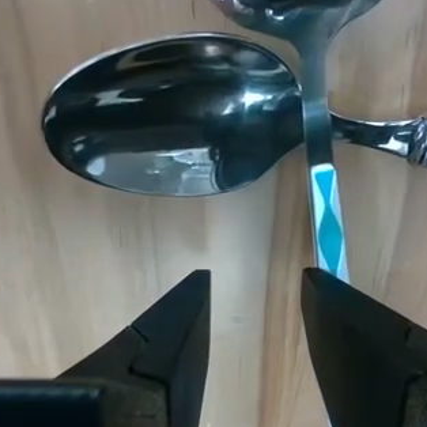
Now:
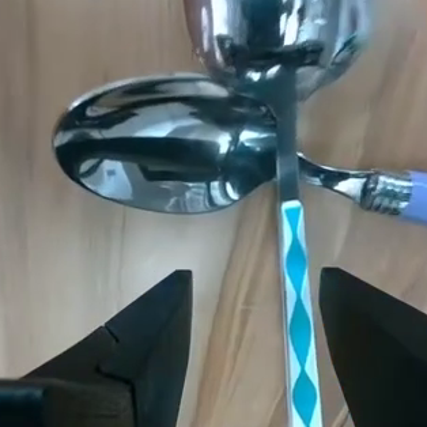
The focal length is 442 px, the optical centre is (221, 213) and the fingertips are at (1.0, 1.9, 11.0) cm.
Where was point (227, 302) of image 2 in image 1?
[277, 290]
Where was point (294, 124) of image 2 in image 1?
[322, 72]
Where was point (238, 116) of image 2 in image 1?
[252, 75]
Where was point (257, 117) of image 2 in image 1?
[275, 74]
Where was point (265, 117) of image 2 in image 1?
[285, 73]
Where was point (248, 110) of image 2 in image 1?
[263, 67]
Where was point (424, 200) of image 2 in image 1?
out of view
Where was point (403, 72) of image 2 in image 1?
out of view
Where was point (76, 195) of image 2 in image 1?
[94, 187]
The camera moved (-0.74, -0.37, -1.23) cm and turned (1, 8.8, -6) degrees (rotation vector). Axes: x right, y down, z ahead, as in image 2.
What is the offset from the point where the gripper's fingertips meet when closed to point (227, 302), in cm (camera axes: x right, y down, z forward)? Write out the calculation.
Same point in image 1: (277, 290)
Lens distortion: small
Without the rotation = (277, 290) rotated by (-1, -8.8, 6) degrees = (200, 299)
Shift in x = 200 - 227 = -27 px
Pixels from centre = 200 - 221 = -21 px
Depth = (focal length * move right - pixels from centre * move ahead) / shift = (442 * (-0.74) - (-21) * (-1.23)) / (-27) = (-327.08 - 25.83) / (-27) = -352.91 / (-27) = 13.1 cm
Right of the camera = (x - centre x) * depth / focal length = (227 - 221) * 13.1 / 442 = 0.2 cm
Down from the camera = (y - centre y) * depth / focal length = (302 - 213) * 13.1 / 442 = 2.6 cm
Offset = (right, down, depth) - fingertips = (0.2, 2.6, 13.1) - (1.0, 1.9, 11.0) = (-0.8, 0.7, 2.1) cm
If I closed now, would that point be between the fingertips? no
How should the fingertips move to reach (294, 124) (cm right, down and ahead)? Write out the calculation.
Same point in image 1: (322, 72)
Lens distortion: small
Without the rotation = (322, 72) rotated by (-1, -8.8, 6) degrees = (265, 91)
Shift in y = 91 - 124 = -33 px
Pixels from centre = 91 - 213 = -122 px
Depth = (focal length * move down - pixels from centre * move ahead) / shift = (442 * (-0.37) - (-122) * (-1.23)) / (-33) = (-163.54 - 150.06) / (-33) = -313.6 / (-33) = 9.5 cm
Right of the camera = (x - centre x) * depth / focal length = (294 - 221) * 9.5 / 442 = 1.6 cm
Down from the camera = (y - centre y) * depth / focal length = (124 - 213) * 9.5 / 442 = -1.9 cm
Offset = (right, down, depth) - fingertips = (1.6, -1.9, 9.5) - (1.0, 1.9, 11.0) = (0.6, -3.8, -1.5) cm
If I closed now, would that point be between the fingertips? no
